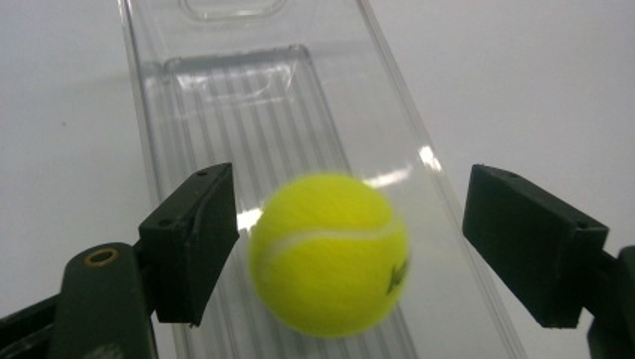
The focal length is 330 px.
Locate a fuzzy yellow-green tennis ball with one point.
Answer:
[328,255]

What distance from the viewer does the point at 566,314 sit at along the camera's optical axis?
71 mm

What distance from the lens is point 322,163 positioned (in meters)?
0.198

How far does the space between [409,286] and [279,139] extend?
0.114 m

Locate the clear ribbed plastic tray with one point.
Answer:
(247, 97)

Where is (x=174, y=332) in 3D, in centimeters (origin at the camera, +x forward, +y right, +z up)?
(15.6, -6.9, -7.4)

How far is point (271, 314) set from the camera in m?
0.166

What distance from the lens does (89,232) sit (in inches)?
6.38

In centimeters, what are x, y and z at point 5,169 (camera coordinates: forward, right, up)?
(16.5, -16.0, 0.5)

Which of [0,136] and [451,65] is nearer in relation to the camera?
[0,136]

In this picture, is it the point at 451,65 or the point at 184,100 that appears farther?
the point at 451,65

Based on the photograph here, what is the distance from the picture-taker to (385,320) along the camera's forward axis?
0.175 m

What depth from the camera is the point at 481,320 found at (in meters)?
0.184

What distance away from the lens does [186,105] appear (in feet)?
0.638

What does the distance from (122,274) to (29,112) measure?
0.176 meters

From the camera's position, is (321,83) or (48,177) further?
(321,83)

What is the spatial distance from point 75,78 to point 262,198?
0.427ft

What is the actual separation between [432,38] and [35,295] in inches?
11.54

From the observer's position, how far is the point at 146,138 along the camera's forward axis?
0.183m
